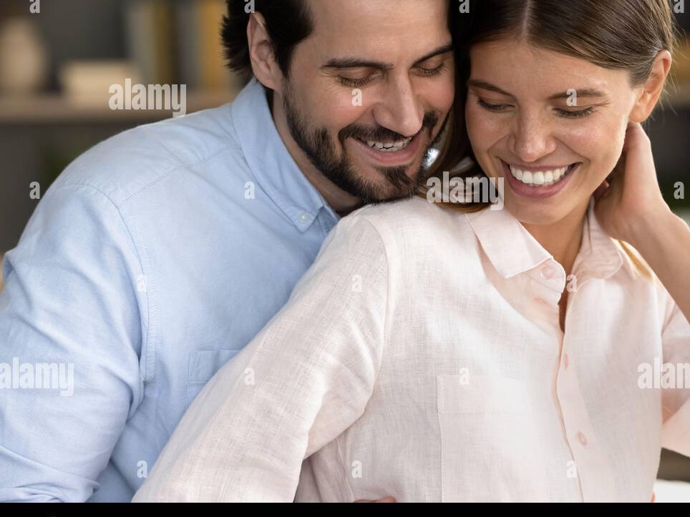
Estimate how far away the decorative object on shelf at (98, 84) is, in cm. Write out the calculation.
Edges: (60, 78), (137, 79)
Physical size ≈ 23.7 cm
Apparent size = √((137 - 60)² + (79 - 78)²) = 77 px
Focal length ≈ 1000 px
Depth = focal length × physical size / apparent size = 1000 × 23.7 / 77 = 307.8 cm
